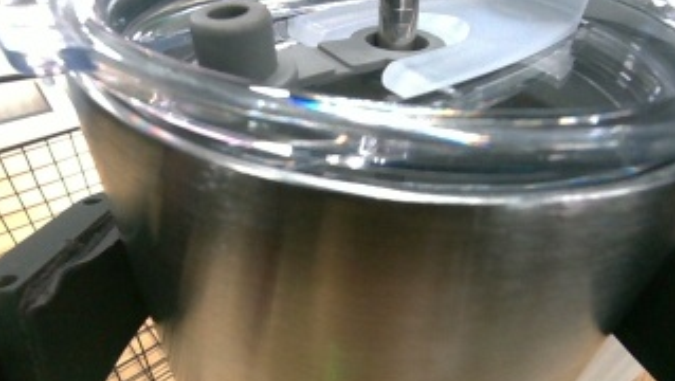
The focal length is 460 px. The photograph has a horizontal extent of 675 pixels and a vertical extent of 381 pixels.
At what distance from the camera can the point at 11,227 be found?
12.66 inches

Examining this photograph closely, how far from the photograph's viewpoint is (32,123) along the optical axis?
1.394 feet

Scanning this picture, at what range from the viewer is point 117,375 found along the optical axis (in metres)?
0.239

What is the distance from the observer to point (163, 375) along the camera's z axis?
24.2 centimetres

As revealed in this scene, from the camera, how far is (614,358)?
22.1 cm

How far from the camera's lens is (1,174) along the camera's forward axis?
367mm
